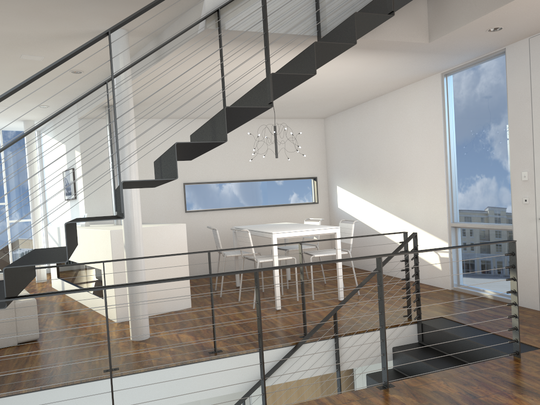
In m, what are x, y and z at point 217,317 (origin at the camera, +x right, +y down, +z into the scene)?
(-0.48, 0.93, 4.21)

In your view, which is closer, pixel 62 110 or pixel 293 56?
pixel 62 110

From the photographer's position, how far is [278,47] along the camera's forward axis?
142 inches

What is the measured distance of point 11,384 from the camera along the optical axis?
287 centimetres

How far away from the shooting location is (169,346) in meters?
3.44

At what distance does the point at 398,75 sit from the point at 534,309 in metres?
2.50

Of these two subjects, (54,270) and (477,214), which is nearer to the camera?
(477,214)

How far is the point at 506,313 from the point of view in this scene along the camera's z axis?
3778 mm

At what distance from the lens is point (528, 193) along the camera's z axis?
3.82 metres

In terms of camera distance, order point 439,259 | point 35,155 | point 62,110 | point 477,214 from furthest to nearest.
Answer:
point 35,155 → point 439,259 → point 477,214 → point 62,110

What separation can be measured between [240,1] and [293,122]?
3807 mm

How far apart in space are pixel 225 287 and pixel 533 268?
3281mm

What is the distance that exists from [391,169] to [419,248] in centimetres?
102

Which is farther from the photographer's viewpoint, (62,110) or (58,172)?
(58,172)

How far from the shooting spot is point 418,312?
12.1 ft

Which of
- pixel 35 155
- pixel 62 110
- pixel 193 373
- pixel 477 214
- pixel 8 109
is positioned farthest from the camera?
pixel 35 155

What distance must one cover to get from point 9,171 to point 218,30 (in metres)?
5.99

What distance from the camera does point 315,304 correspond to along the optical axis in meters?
4.49

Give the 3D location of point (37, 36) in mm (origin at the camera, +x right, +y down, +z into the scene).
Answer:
(-1800, -1380, 3622)

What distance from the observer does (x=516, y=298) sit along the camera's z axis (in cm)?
279

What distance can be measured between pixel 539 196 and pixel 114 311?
3.75 m

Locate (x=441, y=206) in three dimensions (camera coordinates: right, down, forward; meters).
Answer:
(1.76, -0.08, 4.81)

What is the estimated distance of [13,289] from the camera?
6.87 feet
